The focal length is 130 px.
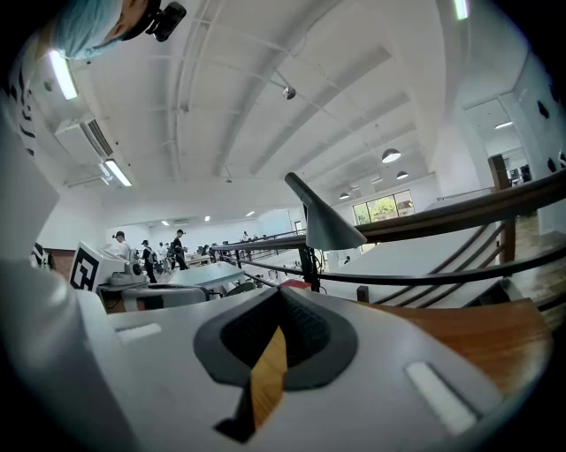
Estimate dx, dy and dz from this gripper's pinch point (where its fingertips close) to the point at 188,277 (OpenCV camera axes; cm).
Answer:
(-108.1, 62.3, 124.7)

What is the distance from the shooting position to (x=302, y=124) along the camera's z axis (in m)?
3.080

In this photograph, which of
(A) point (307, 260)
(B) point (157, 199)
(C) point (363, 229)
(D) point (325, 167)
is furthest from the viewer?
(D) point (325, 167)

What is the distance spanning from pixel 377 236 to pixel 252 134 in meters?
3.927

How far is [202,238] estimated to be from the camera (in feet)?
18.729

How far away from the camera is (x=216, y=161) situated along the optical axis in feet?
13.357

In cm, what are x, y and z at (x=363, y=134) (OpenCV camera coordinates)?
(271.5, -283.9, 352.0)

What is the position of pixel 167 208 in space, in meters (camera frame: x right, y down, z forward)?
(-4.014, -0.446, 3.965)

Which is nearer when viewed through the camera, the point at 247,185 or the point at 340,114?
the point at 340,114

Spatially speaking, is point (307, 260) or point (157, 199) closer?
point (307, 260)

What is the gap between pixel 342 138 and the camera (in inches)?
146.94

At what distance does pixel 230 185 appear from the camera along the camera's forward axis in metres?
5.083

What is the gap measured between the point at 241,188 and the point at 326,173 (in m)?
3.842

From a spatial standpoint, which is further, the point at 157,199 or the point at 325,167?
the point at 325,167

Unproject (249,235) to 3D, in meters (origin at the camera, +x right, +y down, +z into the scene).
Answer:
(-1.508, 0.703, 6.596)

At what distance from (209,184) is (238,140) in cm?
219.0

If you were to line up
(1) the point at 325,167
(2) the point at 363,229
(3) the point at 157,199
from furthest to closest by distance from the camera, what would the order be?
(1) the point at 325,167, (3) the point at 157,199, (2) the point at 363,229

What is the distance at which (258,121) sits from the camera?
2.872m

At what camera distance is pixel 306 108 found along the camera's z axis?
2738mm

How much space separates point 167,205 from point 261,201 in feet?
11.971

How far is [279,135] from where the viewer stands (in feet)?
11.871

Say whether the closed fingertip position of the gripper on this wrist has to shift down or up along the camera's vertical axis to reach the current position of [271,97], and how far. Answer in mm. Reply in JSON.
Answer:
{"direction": "up", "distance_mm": 2689}

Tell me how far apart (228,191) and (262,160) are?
1.780m

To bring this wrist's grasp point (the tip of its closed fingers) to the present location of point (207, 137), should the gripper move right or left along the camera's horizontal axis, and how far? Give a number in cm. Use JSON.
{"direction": "left", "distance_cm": 186.1}

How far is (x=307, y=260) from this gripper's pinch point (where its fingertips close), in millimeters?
732

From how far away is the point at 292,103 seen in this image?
2.530 meters

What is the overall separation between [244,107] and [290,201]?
4420mm
